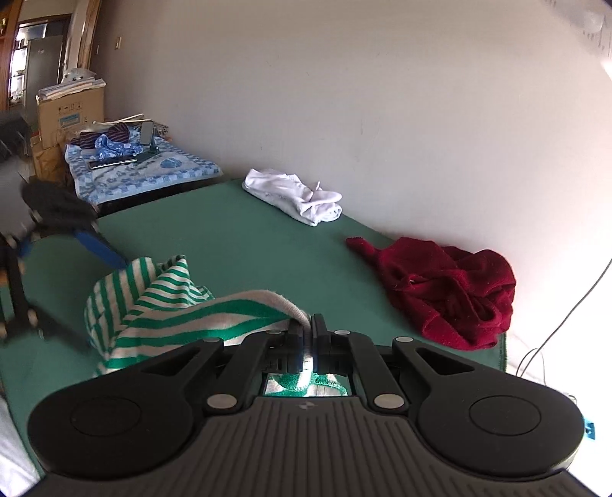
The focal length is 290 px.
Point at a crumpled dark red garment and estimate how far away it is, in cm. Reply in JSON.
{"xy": [448, 290], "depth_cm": 46.2}
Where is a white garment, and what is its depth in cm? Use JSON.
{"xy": [298, 195], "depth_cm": 69.0}
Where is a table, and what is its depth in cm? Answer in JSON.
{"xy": [230, 237], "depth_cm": 54.9}
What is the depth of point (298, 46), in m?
0.654
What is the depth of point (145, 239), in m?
0.477
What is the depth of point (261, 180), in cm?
71.1
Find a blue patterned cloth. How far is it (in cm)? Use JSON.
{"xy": [134, 168], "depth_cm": 75.6}
